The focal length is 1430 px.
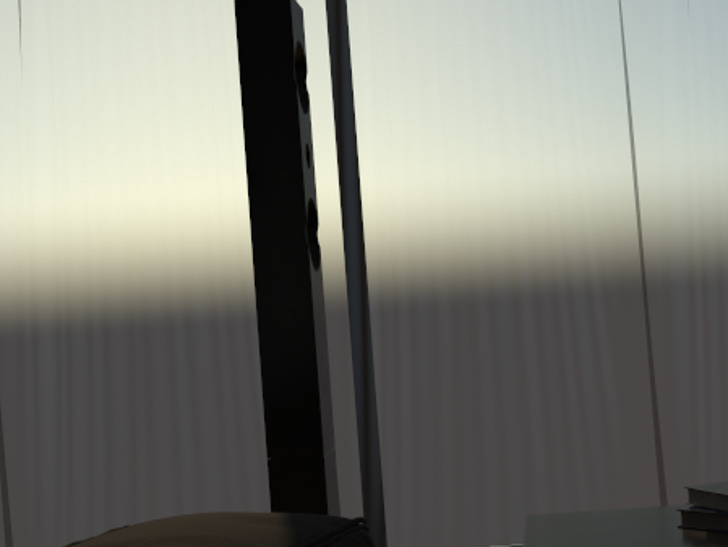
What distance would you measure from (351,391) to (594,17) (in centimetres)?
152

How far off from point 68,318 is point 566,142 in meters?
1.77

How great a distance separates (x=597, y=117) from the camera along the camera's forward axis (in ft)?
15.6

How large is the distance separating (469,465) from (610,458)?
1.55 ft

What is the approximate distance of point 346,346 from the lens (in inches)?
190

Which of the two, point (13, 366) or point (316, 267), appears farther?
point (13, 366)

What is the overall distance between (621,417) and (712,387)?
32cm

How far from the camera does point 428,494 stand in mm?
4763

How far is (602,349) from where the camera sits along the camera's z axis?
4.74 meters

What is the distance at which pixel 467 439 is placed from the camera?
4.78m

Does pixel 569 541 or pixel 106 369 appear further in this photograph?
pixel 106 369

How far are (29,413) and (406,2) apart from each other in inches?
73.7

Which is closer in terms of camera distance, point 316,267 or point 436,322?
point 316,267

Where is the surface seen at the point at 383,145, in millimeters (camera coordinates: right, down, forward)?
(68, -433, 4820)

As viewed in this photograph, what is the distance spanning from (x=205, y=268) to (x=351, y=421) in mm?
712

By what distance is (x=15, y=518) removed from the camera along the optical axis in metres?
4.82

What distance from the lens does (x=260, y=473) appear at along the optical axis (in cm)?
482

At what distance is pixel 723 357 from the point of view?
474 centimetres

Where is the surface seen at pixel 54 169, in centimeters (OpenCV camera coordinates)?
(-105, -35, 488)

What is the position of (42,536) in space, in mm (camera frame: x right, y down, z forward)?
(-1065, 873, 4798)

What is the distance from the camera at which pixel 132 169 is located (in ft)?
15.9
